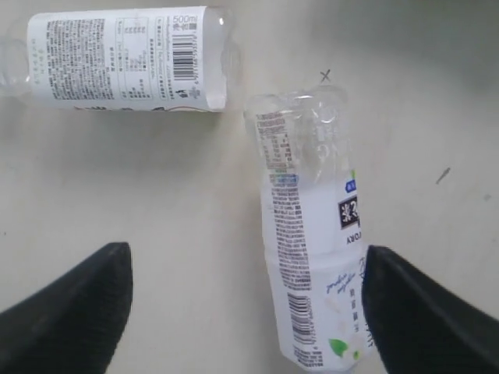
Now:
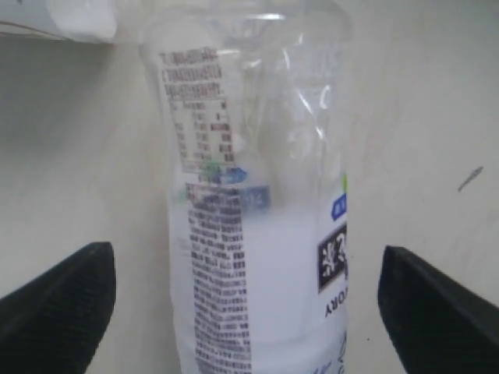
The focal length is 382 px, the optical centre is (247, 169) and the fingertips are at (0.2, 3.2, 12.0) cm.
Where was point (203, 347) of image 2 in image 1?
[283, 261]
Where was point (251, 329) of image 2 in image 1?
[307, 247]
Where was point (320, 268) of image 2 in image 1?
[340, 216]
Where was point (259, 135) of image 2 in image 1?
[302, 148]
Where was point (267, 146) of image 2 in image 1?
[307, 154]
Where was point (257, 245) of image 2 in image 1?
[306, 201]
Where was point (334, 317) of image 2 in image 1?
[353, 246]
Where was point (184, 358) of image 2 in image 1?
[272, 273]
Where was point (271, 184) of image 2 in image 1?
[311, 172]
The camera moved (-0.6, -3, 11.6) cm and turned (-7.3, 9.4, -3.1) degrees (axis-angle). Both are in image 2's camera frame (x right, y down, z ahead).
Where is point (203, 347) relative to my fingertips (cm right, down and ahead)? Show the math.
In image 1: (283, 261)
Lens distortion: small
Without the rotation = (283, 261) rotated by (7.3, -9.4, 3.1) degrees = (216, 211)
Disparity in y = 211 - 347 = -136 px
Pixels from centre = 211 - 169 = 42 px
Depth = (focal length · move down - pixels from centre · move ahead) / disparity = (382 · (-3) - 42 · 11.6) / (-136) = (-1146 - 487.2) / (-136) = -1633.2 / (-136) = 12.0 cm
Right of the camera = (x - centre x) · depth / focal length = (203 - 247) · 12.0 / 382 = -1.4 cm
Down from the camera = (y - centre y) · depth / focal length = (347 - 169) · 12.0 / 382 = 5.6 cm
From the fingertips = (right, down, depth) - fingertips = (-1.4, 5.6, 12.0) - (0.2, 3.2, 12.0) = (-1.6, 2.4, 0.0) cm
Between the fingers? no
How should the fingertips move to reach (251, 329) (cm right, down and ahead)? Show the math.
In image 1: (307, 247)
Lens distortion: small
Without the rotation = (307, 247) rotated by (7.3, -9.4, 3.1) degrees = (240, 198)
Disparity in y = 198 - 329 = -131 px
Pixels from centre = 198 - 169 = 29 px
Depth = (focal length · move down - pixels from centre · move ahead) / disparity = (382 · (-3) - 29 · 11.6) / (-131) = (-1146 - 336.4) / (-131) = -1482.4 / (-131) = 11.3 cm
Right of the camera = (x - centre x) · depth / focal length = (251 - 247) · 11.3 / 382 = 0.1 cm
Down from the camera = (y - centre y) · depth / focal length = (329 - 169) · 11.3 / 382 = 4.7 cm
From the fingertips = (right, down, depth) - fingertips = (0.1, 4.7, 11.3) - (0.2, 3.2, 12.0) = (-0.1, 1.5, -0.7) cm
Between the fingers? maybe
